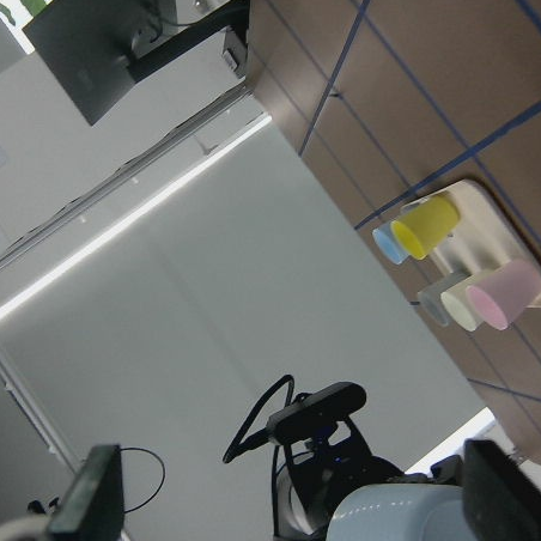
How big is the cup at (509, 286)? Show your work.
True size ≈ 10.4 cm
Edges: (479, 314), (534, 265)
Apparent size = sqrt((534 - 479)^2 + (314 - 265)^2) = 74 px
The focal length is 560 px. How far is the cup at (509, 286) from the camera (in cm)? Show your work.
Depth = focal length * true size / apparent size = 560 * 10.4 / 74 = 78.7 cm
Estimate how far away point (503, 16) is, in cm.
53.6
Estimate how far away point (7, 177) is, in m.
2.541
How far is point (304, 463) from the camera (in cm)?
45.2
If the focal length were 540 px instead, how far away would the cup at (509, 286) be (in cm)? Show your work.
Depth = focal length * true size / apparent size = 540 * 10.4 / 74 = 75.9 cm
